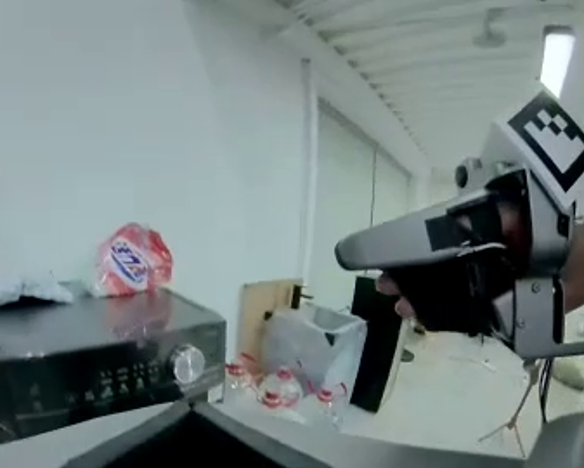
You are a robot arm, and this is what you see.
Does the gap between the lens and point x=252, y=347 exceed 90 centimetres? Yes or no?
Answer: Yes.
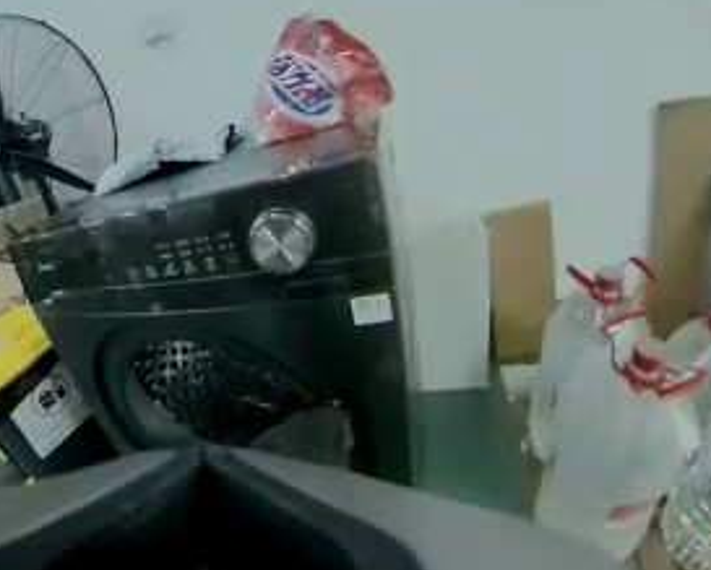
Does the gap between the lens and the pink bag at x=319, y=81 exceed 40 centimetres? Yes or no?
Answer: Yes.
